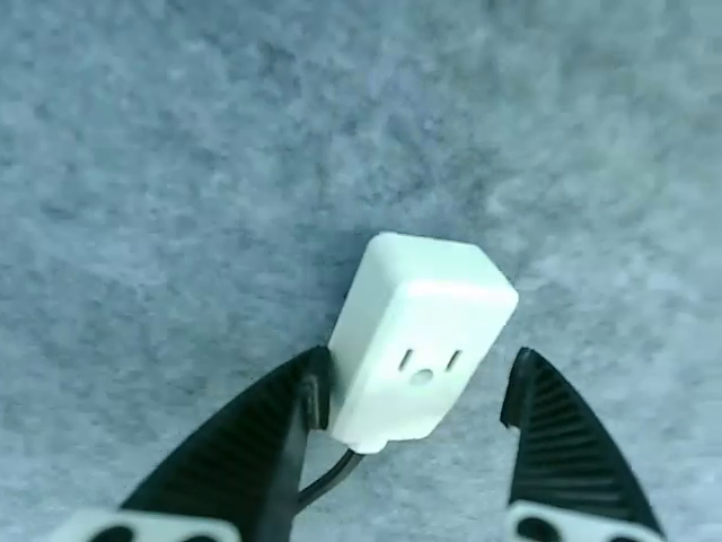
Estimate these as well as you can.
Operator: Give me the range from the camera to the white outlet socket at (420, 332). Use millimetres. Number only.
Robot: 101
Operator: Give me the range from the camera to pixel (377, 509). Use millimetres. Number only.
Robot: 165
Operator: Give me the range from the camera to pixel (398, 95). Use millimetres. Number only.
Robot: 101
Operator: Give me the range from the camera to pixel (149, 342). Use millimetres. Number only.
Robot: 129
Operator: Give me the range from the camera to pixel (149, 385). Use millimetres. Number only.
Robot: 136
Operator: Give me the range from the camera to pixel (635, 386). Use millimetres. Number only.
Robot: 144
